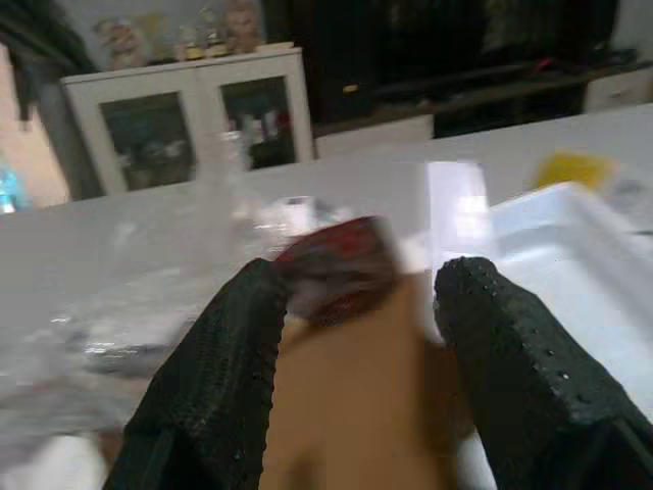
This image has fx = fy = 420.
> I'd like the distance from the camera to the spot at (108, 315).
Maybe 202 millimetres.
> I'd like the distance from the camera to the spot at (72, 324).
Maybe 200 millimetres.
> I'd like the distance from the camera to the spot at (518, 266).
Maybe 217 millimetres.
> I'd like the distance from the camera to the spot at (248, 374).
Maybe 71 millimetres.
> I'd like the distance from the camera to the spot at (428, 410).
Maybe 139 millimetres.
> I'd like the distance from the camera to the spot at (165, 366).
Maybe 69 millimetres.
